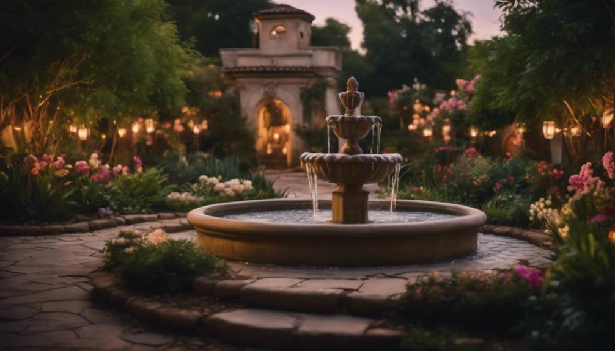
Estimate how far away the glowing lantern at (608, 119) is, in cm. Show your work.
Edges: (612, 109), (603, 127)
Actual size ≈ 39.0 cm
Size in pixels = √((612 − 603)² + (127 − 109)²) = 20 px
Focal length ≈ 630 px
Depth = focal length × actual size / size in pixels = 630 × 39.0 / 20 = 1228.5 cm
